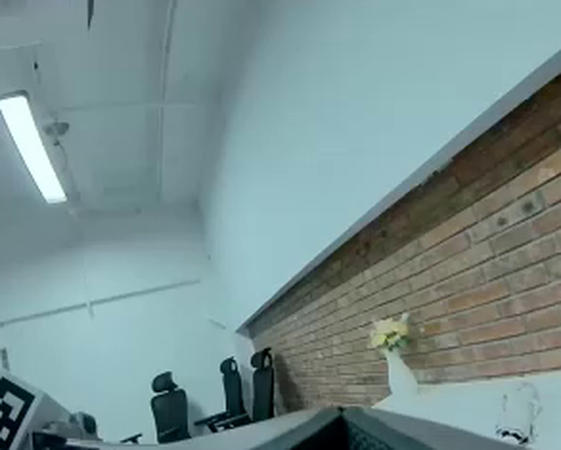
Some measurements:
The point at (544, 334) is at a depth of 20.3 inches.
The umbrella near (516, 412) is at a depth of 14.4 inches.
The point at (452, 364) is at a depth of 31.1 inches.
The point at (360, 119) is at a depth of 35.8 inches.
